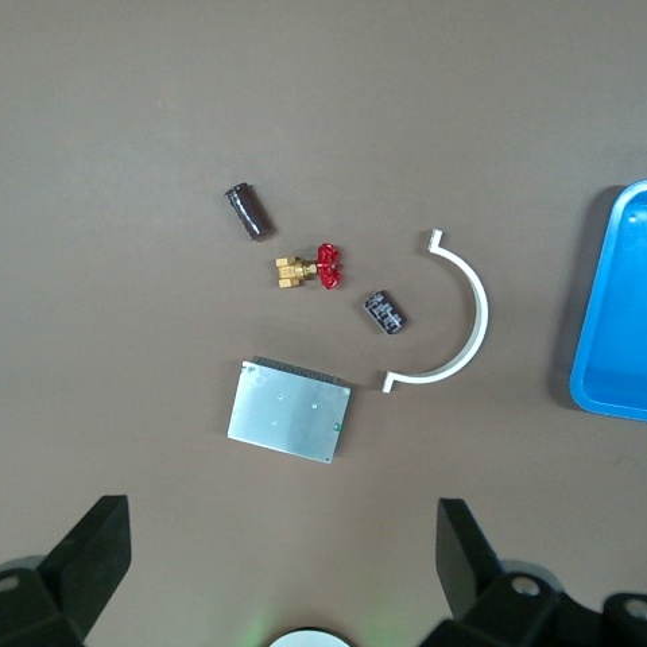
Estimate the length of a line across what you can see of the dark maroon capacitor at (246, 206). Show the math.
True span ≈ 6.6 cm
Opposite edges: (235, 186), (265, 237)
Span in the image = √((265 − 235)² + (237 − 186)²) = 59 px
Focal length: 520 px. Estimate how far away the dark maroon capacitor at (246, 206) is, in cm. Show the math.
Distance = focal length × true span ÷ span in the image = 520 × 6.6 ÷ 59 = 58.2 cm
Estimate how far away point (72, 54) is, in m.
0.60
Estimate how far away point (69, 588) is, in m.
0.12
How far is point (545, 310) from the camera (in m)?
0.61
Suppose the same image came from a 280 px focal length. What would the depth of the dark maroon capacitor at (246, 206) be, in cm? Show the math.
Distance = focal length × true span ÷ span in the image = 280 × 6.6 ÷ 59 = 31.3 cm
